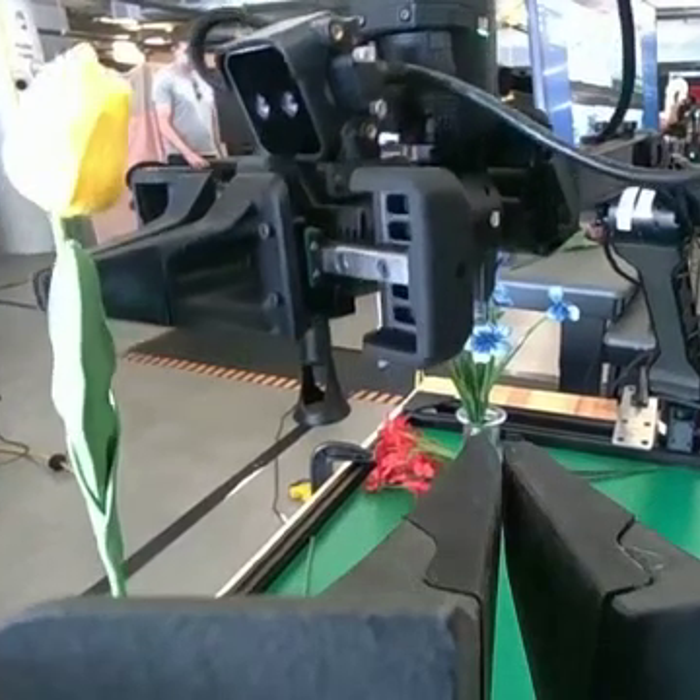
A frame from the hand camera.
**Question:** how far is the yellow flower at 65,144 from the blue flower at 562,312 in real life
Reply in plain English.
**Answer:** I get 448 millimeters.

**Question:** What would the yellow flower at 65,144 measure tip to tip? Reply in plain English.
**Answer:** That's around 47 millimeters.

**Question:** Out of the yellow flower at 65,144 and the blue flower at 562,312, which one is the farther away? Reply in plain English.
**Answer:** That's the blue flower.

